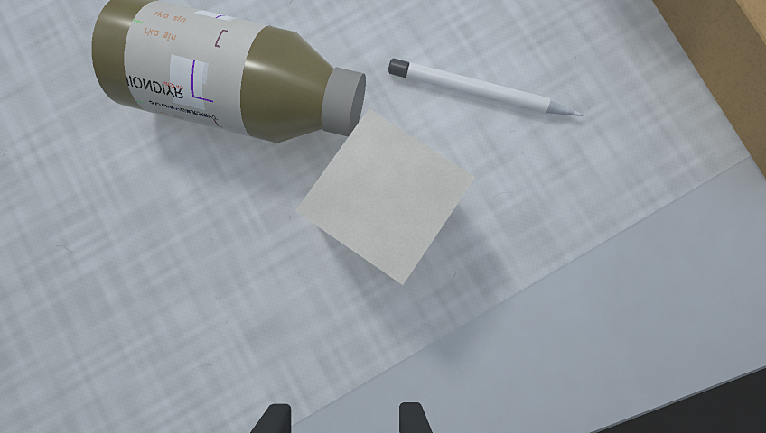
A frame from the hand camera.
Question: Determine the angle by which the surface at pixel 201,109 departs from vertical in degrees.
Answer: 28

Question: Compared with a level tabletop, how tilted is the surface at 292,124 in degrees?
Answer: 70

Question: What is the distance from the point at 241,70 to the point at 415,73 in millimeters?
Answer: 89

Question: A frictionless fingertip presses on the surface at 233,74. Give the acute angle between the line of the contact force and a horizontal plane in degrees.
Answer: 72

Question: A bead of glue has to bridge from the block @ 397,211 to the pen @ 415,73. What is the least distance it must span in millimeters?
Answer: 39

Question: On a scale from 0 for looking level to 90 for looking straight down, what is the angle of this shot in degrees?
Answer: 82

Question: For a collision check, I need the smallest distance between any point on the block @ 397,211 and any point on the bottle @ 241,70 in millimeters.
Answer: 7

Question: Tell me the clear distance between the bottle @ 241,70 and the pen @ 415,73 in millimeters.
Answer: 23

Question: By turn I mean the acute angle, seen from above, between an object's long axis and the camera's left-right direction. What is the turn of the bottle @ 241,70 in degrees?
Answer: 14

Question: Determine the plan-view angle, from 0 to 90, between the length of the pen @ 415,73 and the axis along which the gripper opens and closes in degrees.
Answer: 16

